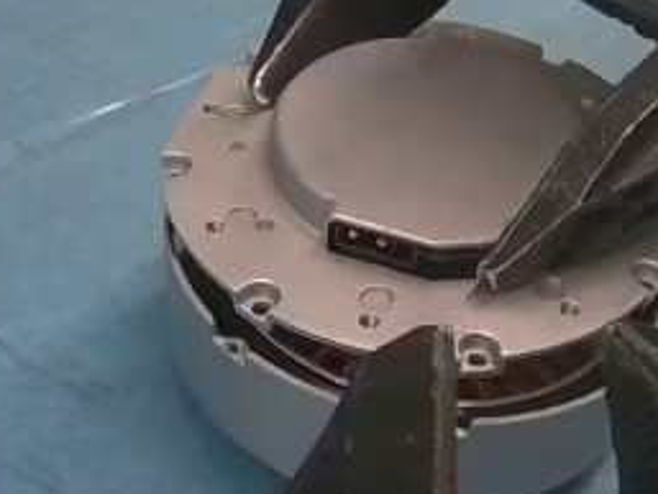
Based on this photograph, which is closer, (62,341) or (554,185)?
(554,185)

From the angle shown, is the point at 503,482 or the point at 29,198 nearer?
the point at 503,482

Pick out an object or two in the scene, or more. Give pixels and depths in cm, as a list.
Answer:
- raised disc [433, 136]: 16.8 cm
- grey top plate [229, 175]: 17.3 cm

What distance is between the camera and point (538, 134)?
0.17 m

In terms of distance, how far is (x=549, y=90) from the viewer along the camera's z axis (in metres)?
0.18

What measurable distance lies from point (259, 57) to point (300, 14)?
0.01 meters

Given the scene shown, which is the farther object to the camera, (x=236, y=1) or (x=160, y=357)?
(x=236, y=1)

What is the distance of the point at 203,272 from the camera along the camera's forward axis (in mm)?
163

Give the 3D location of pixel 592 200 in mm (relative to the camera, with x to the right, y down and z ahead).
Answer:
(39, -7, 146)

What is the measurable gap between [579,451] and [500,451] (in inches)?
0.69

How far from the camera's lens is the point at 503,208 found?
15.6 cm

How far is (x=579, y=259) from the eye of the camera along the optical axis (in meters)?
0.15

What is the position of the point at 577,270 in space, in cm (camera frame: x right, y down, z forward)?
(3.9, 0.4, 15.4)

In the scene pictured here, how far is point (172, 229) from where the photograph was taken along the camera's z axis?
171 millimetres

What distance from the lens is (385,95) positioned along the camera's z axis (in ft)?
0.58

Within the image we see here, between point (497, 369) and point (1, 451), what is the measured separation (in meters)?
0.09

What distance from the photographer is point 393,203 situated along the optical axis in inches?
6.22
